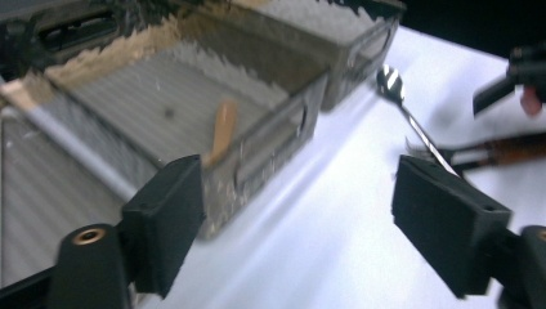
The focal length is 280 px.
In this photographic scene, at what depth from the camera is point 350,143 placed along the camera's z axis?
27.8 centimetres

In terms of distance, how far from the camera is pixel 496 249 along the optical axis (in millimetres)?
65

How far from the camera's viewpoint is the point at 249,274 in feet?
0.611

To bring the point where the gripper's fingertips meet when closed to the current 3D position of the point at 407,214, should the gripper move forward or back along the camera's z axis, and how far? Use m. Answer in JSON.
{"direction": "back", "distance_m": 0.025}

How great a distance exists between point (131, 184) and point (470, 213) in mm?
219

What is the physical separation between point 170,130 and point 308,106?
0.439ft

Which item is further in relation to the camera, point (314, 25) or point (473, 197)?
point (314, 25)

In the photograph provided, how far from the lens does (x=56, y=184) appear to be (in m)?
0.218

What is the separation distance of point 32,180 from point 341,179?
0.251 metres

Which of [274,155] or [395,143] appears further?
[395,143]

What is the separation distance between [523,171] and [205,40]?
1.129 ft

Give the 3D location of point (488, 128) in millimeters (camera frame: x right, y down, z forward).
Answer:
(239, -30, 307)

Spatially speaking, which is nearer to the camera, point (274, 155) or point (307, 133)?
point (274, 155)

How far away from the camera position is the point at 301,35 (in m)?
0.259

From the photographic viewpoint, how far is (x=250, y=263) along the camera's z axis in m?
0.191

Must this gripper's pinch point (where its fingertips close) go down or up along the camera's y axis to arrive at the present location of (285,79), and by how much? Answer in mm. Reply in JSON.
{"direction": "up", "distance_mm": 78}

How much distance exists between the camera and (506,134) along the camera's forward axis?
0.301 meters

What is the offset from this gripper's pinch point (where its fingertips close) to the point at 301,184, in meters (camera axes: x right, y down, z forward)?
(0.015, 0.018, 0.126)

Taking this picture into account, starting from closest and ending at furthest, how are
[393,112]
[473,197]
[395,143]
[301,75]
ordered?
[473,197] < [301,75] < [395,143] < [393,112]

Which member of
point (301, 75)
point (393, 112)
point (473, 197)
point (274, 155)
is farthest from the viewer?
point (393, 112)

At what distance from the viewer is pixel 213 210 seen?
17.6 cm

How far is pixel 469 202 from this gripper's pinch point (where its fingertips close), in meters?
0.060

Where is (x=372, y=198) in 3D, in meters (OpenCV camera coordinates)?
(0.084, 0.037, 0.235)

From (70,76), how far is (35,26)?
0.053m

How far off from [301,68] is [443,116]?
0.187 metres

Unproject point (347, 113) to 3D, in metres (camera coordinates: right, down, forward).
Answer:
(0.082, -0.045, 0.309)

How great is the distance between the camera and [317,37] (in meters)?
0.251
